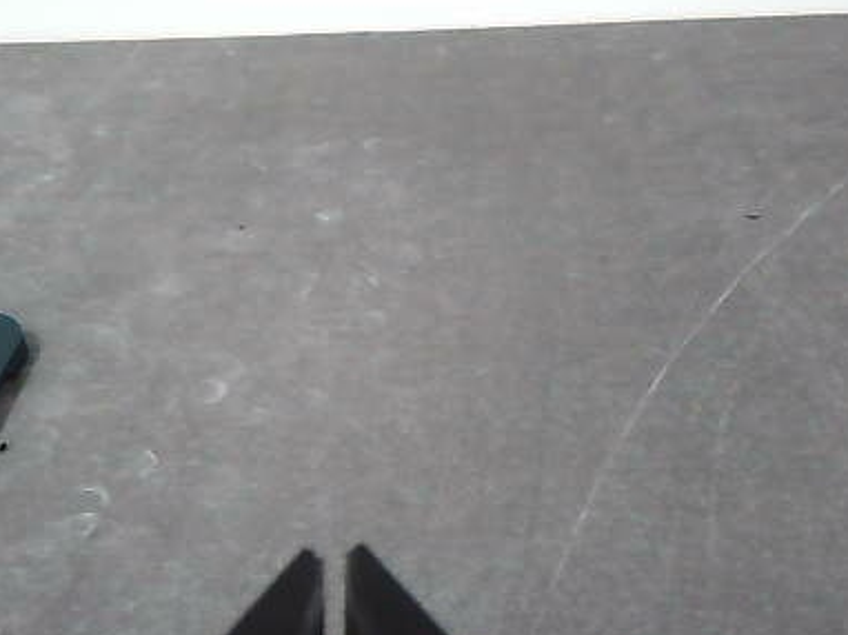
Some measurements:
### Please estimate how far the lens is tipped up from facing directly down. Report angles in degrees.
Around 57°.

